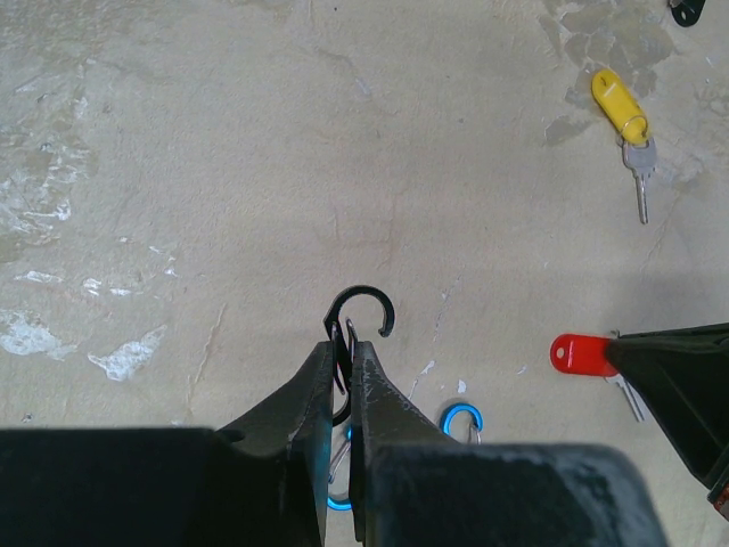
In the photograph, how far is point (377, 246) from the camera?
0.705 ft

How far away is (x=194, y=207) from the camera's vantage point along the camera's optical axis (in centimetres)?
19.0

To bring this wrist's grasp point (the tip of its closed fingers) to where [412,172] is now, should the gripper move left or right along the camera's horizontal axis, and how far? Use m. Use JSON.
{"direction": "right", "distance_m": 0.029}

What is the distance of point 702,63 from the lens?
0.913ft

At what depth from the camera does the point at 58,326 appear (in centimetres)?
17.5

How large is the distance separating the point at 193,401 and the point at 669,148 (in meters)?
0.304

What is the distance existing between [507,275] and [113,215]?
18.9 centimetres

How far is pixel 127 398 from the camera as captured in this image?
18.3 centimetres

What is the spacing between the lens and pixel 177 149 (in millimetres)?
188

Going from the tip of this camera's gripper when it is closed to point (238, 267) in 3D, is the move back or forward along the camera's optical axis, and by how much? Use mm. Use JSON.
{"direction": "forward", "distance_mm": 48}

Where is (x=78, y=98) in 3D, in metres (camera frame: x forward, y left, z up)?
(0.177, 0.118, 0.072)

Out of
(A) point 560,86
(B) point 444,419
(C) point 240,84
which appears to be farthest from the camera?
(A) point 560,86

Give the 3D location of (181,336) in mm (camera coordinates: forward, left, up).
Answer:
(189, 81, -25)

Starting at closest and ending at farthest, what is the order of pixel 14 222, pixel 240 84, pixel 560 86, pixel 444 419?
pixel 14 222 < pixel 240 84 < pixel 444 419 < pixel 560 86

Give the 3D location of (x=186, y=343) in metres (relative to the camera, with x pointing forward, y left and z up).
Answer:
(0.189, 0.079, -0.028)

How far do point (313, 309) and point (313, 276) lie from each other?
15 mm

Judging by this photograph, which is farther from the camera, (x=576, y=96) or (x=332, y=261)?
(x=576, y=96)

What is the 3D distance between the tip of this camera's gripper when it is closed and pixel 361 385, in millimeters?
47

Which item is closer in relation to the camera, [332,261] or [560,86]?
[332,261]

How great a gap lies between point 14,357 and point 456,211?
20.2 centimetres

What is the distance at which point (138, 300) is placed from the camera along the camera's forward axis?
0.184 m

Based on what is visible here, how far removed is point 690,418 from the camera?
201 millimetres

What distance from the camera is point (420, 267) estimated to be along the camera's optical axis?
0.222 meters

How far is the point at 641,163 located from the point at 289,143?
208mm

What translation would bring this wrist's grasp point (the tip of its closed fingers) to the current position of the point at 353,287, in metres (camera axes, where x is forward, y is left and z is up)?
(0.058, 0.000, 0.020)

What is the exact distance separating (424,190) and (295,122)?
7.0 centimetres

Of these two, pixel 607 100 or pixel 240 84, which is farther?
pixel 607 100
